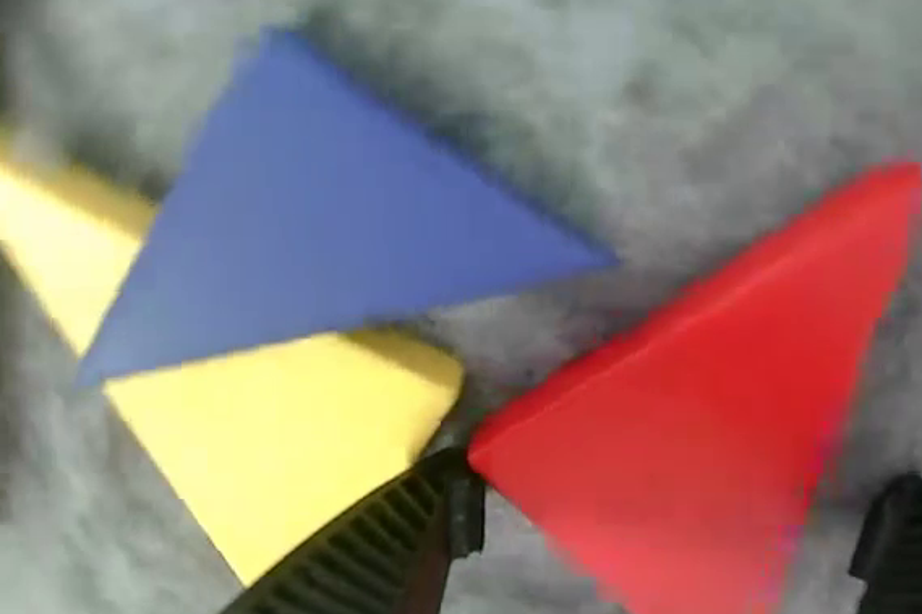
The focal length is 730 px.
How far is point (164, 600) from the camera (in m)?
0.145
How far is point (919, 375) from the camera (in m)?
0.104
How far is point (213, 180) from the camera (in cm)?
9.2
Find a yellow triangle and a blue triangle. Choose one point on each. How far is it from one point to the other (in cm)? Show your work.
Yellow triangle: at (271, 436), depth ≈ 11.2 cm
Blue triangle: at (315, 214), depth ≈ 9.3 cm
Gap in the image plane ≈ 3.3 cm
Depth gap = 11.2 - 9.3 = 1.9 cm
Total distance = √(gap in the image plane² + depth gap²) = √(3.3² + 1.9²) = 3.8 cm
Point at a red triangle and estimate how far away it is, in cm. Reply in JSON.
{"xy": [668, 456], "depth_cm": 10.9}
